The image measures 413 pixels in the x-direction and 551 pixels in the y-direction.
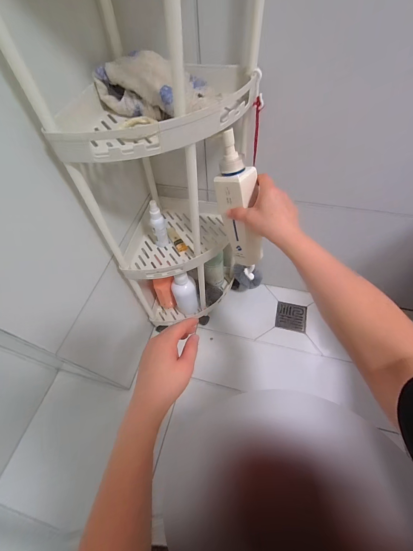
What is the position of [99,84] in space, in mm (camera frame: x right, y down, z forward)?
(-159, -283, 358)

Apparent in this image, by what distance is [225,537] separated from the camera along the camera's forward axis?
345mm

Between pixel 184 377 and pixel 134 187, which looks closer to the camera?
pixel 184 377

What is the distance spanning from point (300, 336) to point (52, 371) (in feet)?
2.586

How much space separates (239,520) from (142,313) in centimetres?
50.4

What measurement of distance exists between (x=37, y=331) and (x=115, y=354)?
0.195m

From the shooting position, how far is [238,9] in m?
0.339

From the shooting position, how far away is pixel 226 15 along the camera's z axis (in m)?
0.349

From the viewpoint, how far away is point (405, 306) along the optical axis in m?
0.664

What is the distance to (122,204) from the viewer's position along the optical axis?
51.8 cm

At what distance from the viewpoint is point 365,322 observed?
289mm

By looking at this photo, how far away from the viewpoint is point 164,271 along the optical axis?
1.830ft

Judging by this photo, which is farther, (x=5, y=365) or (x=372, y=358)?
(x=5, y=365)

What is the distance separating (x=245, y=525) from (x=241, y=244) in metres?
0.449

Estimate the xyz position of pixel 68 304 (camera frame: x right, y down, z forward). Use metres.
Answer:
(-0.326, 0.069, 0.569)

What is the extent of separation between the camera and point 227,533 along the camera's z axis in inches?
13.71

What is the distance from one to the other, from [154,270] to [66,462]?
0.631 metres

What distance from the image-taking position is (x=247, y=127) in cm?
43.9

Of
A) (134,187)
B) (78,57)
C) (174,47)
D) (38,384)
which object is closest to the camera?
(174,47)

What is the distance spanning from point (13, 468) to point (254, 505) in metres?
0.671

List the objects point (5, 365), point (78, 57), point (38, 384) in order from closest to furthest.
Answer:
point (78, 57)
point (5, 365)
point (38, 384)

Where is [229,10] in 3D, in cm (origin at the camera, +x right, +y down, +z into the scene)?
(3.3, -37.8, 34.4)

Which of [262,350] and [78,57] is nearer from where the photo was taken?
[78,57]
